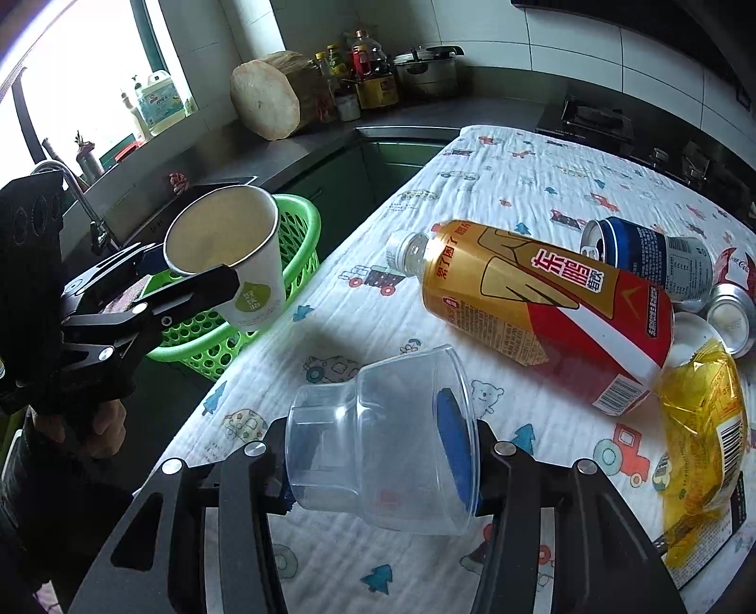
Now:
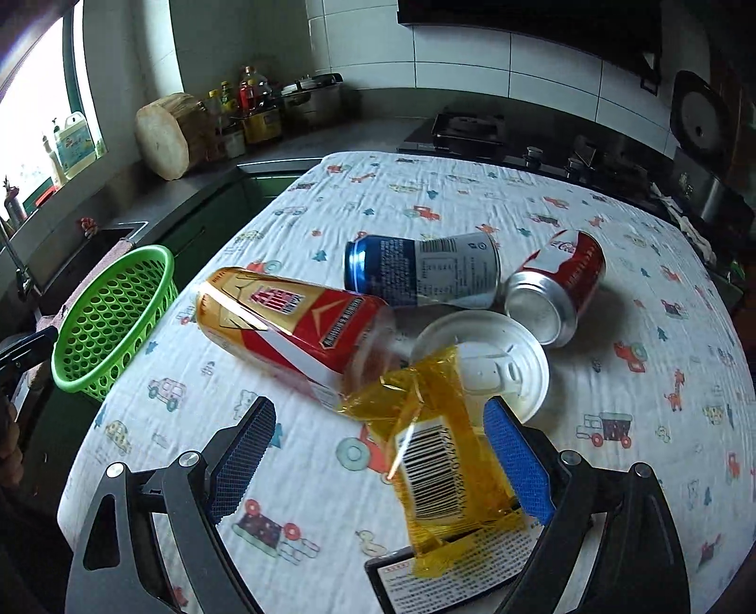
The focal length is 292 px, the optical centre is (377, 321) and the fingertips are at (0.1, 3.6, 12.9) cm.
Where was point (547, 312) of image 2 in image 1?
[738, 324]
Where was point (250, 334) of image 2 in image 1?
[545, 310]
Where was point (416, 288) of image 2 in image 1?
[665, 283]
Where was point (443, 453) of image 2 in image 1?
[738, 447]
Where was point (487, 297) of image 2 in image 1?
[700, 303]
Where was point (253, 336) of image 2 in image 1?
[550, 313]
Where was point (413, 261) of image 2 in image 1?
[664, 255]
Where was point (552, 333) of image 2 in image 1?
[739, 344]
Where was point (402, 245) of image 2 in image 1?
[655, 237]
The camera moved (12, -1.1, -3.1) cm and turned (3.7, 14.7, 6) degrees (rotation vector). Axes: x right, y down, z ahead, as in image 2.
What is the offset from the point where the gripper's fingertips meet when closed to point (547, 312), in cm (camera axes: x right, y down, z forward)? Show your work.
Match in image 1: (738, 324)
Lens distortion: too large to triangulate
Estimated depth: about 17.0 cm
Right of the camera: about 11.4 cm
Down from the camera: about -0.6 cm
From the fingertips = (right, down, depth) - fingertips = (11.4, -0.6, 17.0) - (0.1, 3.6, 12.9) = (11.3, -4.2, 4.1) cm
If I closed now, would that point be between the fingertips? no
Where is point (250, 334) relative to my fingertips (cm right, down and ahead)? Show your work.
Match in image 1: (545, 310)
Lens distortion: too large to triangulate
Estimated depth: about 16.2 cm
Right of the camera: about -7.6 cm
Down from the camera: about 0.7 cm
From the fingertips = (right, down, depth) - fingertips = (-7.6, 0.7, 16.2) - (0.1, 3.6, 12.9) = (-7.7, -2.9, 3.3) cm
If I closed now, would that point be between the fingertips? no
